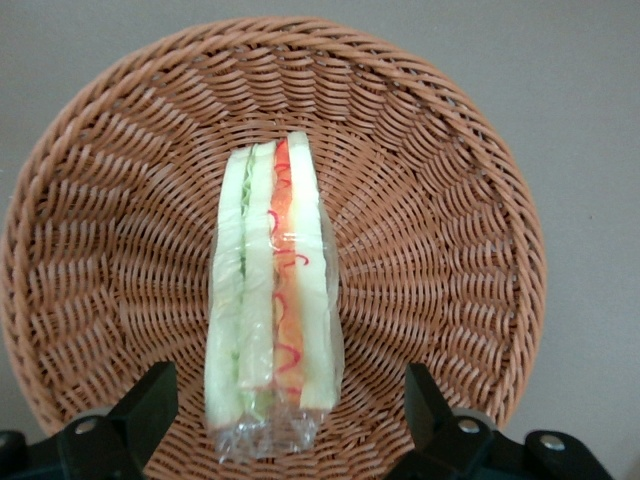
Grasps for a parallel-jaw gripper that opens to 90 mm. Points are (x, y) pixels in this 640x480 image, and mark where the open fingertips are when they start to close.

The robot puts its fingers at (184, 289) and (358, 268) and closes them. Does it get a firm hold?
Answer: Yes

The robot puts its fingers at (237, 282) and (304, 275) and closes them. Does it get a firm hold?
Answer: No

